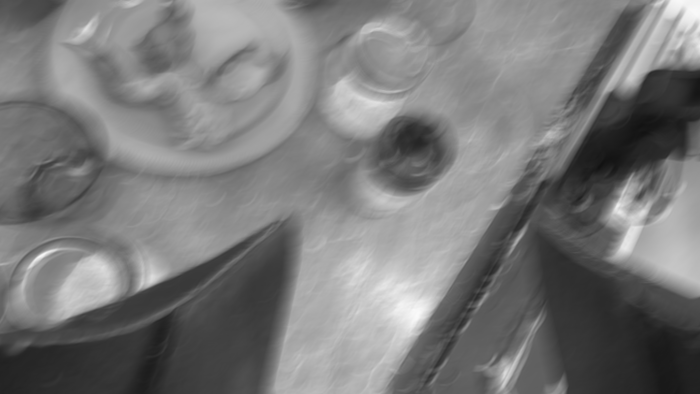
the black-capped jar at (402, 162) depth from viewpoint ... 35.9 cm.
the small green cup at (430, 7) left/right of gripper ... Right.
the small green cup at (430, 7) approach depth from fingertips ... 35.3 cm.
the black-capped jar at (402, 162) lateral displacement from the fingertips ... 1.0 cm left.
